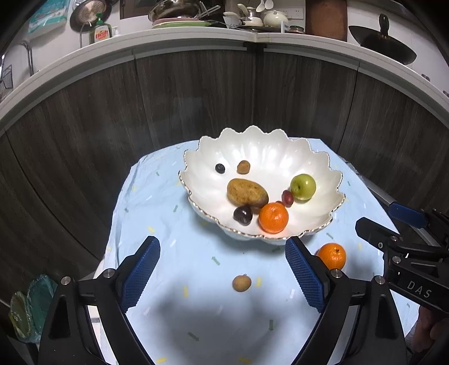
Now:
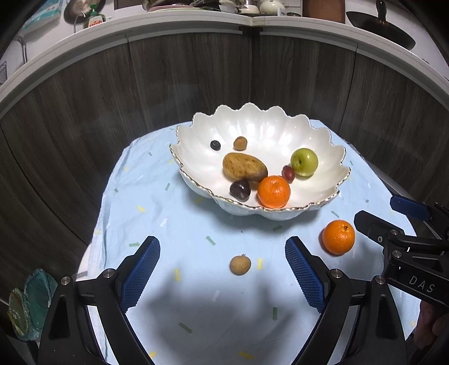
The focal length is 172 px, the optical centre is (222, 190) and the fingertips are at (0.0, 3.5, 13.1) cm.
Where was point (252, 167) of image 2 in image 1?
[254, 194]
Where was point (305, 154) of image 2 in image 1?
[303, 180]
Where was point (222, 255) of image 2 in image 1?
[225, 274]
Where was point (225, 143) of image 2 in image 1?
[229, 166]
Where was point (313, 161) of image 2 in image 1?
[311, 187]
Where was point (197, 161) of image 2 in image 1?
[203, 185]
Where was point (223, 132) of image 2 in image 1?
[227, 155]
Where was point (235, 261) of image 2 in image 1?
[237, 280]
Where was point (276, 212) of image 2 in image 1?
[274, 240]
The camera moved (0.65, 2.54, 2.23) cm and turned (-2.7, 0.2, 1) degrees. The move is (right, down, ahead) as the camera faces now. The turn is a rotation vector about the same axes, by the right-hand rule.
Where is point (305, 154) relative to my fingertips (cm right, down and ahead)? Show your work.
In image 1: (303, 180)
Lens distortion: too large to triangulate
Depth ≈ 24.7 cm
Right of the camera ≈ 13.2 cm
Down from the camera ≈ -5.6 cm
Offset = (right, down, depth) - fingertips = (13.2, -5.6, 24.7) - (0.0, 3.5, 13.1) = (13.2, -9.1, 11.6) cm
Is that point where the fingertips would close? no
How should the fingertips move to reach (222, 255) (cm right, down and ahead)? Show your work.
In image 1: (225, 274)
Lens distortion: small
Without the rotation = (225, 274) rotated by (2.7, -0.2, -1) degrees = (226, 264)
Shift in y = 264 - 255 = 9 px, too small to triangulate
Depth ≈ 19.4 cm
Right of the camera ≈ 0.0 cm
Down from the camera ≈ 7.7 cm
Offset = (right, down, depth) - fingertips = (0.0, 7.7, 19.4) - (0.0, 3.5, 13.1) = (0.0, 4.2, 6.3) cm
Is that point where the fingertips would close? no
